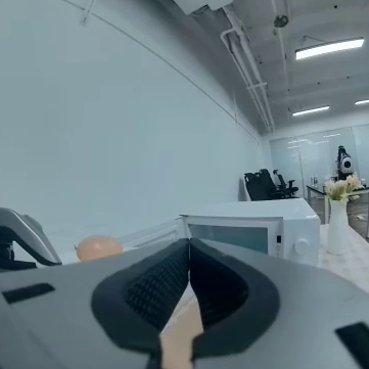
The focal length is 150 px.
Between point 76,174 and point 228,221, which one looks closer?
point 228,221

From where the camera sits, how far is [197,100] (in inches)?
57.45

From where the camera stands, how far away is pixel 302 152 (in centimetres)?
446.5

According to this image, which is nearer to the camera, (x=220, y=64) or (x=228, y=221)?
(x=228, y=221)

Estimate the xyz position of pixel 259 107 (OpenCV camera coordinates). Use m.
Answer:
(1.792, -1.807, 3.174)

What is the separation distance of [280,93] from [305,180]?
3.095 metres

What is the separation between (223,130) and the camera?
6.535 feet

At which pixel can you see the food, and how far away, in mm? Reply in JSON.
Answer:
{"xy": [97, 248], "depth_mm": 167}

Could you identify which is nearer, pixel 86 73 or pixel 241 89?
pixel 86 73

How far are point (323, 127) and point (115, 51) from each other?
6.008 m

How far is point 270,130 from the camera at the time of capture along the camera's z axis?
4.899 meters

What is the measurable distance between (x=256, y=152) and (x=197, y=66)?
3.197m

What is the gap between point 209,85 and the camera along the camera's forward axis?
1744 mm

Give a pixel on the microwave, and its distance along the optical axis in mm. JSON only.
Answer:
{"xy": [255, 227], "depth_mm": 463}

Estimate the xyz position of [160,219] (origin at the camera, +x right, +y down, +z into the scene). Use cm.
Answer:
(-15.4, 22.0, 96.7)

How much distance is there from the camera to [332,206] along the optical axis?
1.574ft

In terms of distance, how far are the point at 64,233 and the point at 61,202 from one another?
122mm

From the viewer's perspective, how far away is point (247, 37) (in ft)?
5.012

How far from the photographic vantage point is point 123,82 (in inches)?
29.44
